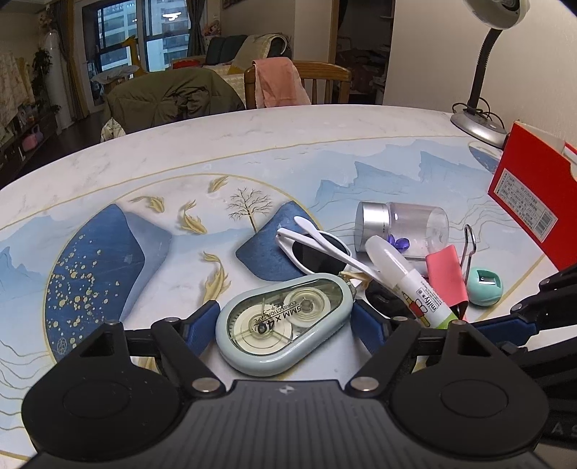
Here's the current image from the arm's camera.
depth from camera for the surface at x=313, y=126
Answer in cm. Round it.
40 centimeters
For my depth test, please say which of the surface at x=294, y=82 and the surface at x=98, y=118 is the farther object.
the surface at x=98, y=118
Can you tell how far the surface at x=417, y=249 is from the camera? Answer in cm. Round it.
19 centimeters
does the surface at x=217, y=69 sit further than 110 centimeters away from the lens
yep
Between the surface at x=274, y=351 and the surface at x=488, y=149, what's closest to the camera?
the surface at x=274, y=351
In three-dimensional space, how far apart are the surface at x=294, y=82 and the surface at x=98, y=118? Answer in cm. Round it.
370 centimeters
